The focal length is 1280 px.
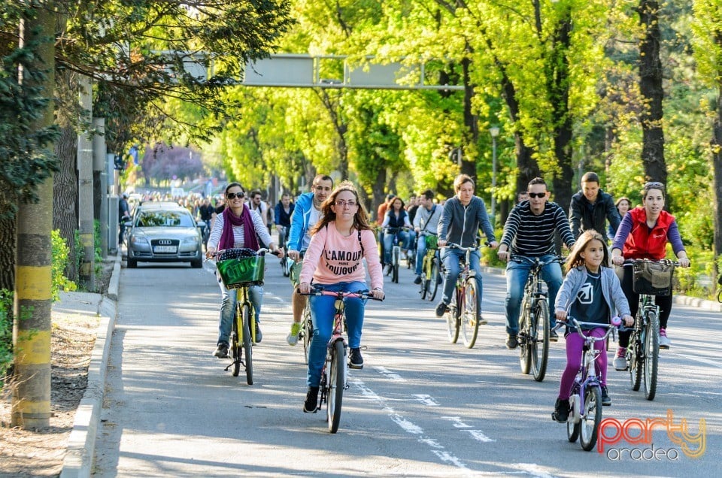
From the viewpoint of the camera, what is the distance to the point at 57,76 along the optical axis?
12.4 metres

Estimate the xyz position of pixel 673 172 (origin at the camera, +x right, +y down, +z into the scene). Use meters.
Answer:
(11.26, -2.40, 46.12)

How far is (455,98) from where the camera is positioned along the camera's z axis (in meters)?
44.6

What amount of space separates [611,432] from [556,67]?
2353 cm

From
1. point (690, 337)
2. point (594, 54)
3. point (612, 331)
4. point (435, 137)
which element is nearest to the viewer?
point (612, 331)

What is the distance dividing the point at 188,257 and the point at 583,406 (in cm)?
2478

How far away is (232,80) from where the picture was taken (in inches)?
495

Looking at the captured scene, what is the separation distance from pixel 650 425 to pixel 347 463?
2688mm

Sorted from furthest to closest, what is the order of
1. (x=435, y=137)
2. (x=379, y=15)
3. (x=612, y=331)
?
(x=379, y=15) > (x=435, y=137) > (x=612, y=331)

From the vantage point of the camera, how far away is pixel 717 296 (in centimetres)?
2325

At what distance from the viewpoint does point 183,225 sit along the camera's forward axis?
3347 cm

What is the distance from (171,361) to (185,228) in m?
20.0

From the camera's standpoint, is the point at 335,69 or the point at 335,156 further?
the point at 335,156

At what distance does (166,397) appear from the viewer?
430 inches

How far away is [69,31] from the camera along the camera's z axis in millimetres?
11977

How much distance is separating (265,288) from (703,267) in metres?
8.84

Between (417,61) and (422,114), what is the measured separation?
22.5 ft

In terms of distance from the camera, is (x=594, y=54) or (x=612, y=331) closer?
(x=612, y=331)

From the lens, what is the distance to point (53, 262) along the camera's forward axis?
55.3 feet

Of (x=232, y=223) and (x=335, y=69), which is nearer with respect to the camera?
(x=232, y=223)

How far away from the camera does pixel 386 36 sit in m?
43.2

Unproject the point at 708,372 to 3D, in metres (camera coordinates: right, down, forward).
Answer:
(3.49, 1.34, 12.87)

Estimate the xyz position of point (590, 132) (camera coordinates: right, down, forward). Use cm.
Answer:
(1052, -489, 5878)
